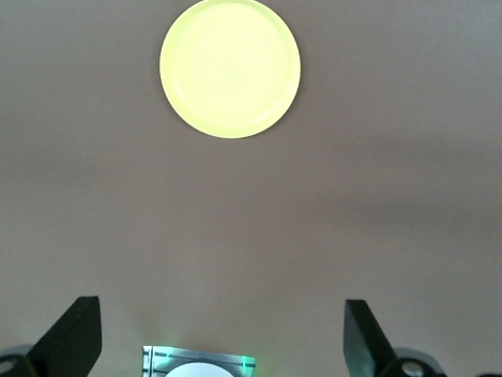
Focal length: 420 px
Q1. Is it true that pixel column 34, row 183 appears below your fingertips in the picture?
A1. No.

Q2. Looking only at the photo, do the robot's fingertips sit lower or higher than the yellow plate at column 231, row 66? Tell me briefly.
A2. The robot's fingertips are lower in the photo.

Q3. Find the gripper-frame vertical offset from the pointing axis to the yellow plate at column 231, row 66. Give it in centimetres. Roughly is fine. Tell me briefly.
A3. Shift 14cm up.

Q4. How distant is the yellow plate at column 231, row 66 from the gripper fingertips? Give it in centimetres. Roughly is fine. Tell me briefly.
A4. Estimated at 44cm.

